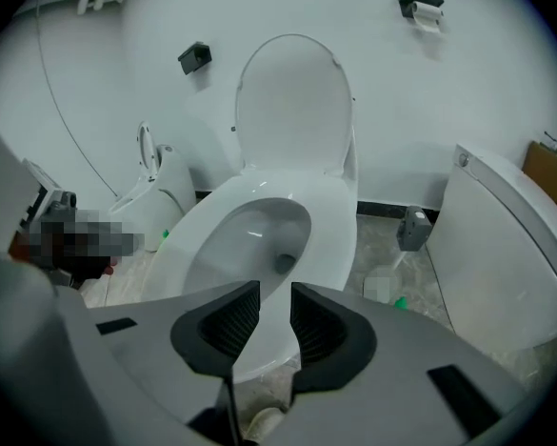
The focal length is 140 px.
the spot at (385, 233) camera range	26 inches
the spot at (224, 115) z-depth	27 inches
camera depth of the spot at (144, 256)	32 inches
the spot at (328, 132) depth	13 inches
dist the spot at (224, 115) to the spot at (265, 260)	33 inches
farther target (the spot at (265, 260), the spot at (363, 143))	the spot at (363, 143)
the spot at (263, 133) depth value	15 inches
